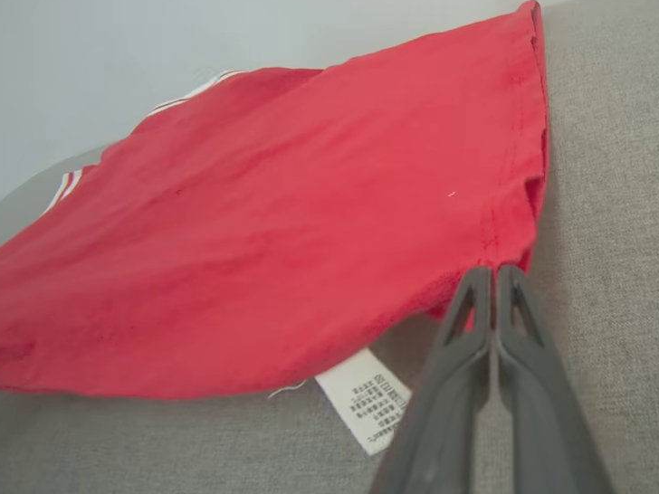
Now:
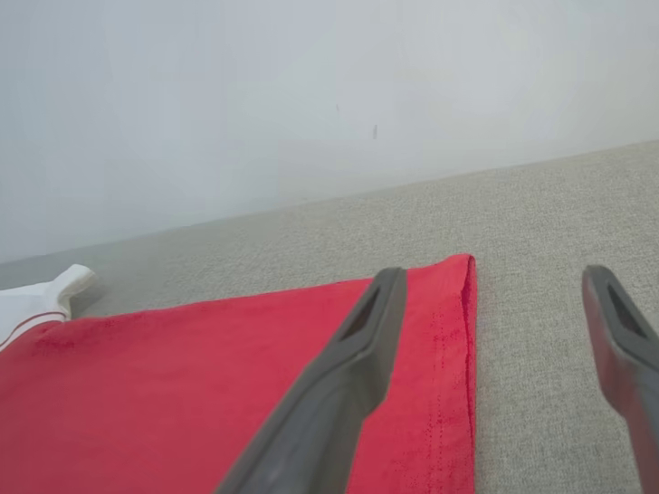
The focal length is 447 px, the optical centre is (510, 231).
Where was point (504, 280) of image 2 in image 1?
[584, 68]
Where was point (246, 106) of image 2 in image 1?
out of view
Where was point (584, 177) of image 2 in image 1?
out of view
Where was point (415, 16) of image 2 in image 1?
out of view
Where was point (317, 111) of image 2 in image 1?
out of view
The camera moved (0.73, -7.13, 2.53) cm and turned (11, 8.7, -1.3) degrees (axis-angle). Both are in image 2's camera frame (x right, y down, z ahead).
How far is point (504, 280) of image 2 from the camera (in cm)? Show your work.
Same point in image 1: (584, 68)
Lens distortion: small
Without the rotation = (584, 68) rotated by (-11, -8.7, 1.3) degrees = (516, 162)
Shift in y = 162 - 280 = -118 px
Pixels from centre = 162 - 231 = -69 px
Depth = (focal length * move down - pixels from centre * move ahead) / shift = (447 * (-7.13) - (-69) * 2.53) / (-118) = (-3187.11 - (-174.57)) / (-118) = -3012.54 / (-118) = 25.5 cm
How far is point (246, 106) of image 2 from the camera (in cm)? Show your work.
Same point in image 1: out of view, so can't triangulate
Depth by eye ~ 48.7 cm
